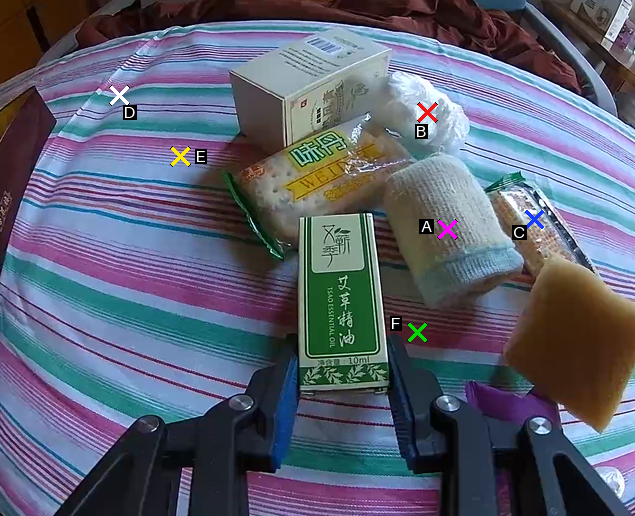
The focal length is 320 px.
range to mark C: 148 mm.
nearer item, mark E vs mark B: Mark B.
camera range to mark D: 236 mm.
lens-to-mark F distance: 142 mm.
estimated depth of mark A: 123 mm.
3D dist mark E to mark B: 160 mm.
